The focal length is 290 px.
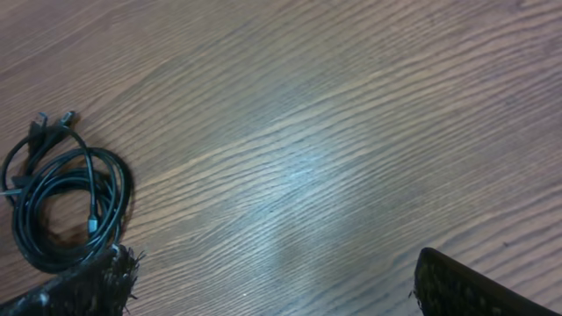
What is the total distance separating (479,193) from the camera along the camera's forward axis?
9.86 inches

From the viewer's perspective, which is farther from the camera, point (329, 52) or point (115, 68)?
point (115, 68)

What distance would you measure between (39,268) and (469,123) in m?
0.436

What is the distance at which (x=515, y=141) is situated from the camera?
254 mm

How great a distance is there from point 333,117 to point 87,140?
0.272m

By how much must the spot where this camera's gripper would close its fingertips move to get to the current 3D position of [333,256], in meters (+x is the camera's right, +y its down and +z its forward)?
(0.050, 0.056, 0.163)

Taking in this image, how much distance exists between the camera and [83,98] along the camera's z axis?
0.328m

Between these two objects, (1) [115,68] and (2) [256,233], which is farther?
(1) [115,68]

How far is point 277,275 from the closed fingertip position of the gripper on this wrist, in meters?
0.183

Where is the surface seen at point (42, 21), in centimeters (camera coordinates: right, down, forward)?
(-30.0, -17.2, 35.9)

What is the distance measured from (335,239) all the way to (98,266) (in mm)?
213

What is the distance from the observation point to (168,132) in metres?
0.305

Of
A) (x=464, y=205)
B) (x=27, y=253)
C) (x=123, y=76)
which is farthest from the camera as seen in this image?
(x=123, y=76)

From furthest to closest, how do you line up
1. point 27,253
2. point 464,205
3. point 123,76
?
point 123,76, point 27,253, point 464,205

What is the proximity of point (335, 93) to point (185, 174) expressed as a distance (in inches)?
6.84

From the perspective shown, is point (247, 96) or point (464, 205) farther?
point (247, 96)

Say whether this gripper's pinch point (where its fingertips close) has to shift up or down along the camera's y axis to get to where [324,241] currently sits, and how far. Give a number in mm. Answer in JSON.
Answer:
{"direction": "down", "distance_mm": 43}

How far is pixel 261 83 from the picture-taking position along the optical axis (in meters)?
0.300

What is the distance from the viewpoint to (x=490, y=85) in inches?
10.48

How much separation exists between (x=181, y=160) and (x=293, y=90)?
0.137 meters

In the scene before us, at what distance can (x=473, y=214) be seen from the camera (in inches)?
9.76

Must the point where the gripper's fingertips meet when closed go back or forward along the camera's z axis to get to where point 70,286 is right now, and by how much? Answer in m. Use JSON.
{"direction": "back", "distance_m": 0.027}

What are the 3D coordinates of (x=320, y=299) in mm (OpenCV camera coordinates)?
(38, 128, 253)

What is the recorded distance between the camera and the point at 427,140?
0.265 metres

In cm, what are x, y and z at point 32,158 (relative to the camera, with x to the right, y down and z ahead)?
(-27.5, 0.2, 31.4)

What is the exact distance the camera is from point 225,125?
0.975 ft

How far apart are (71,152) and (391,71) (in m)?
0.341
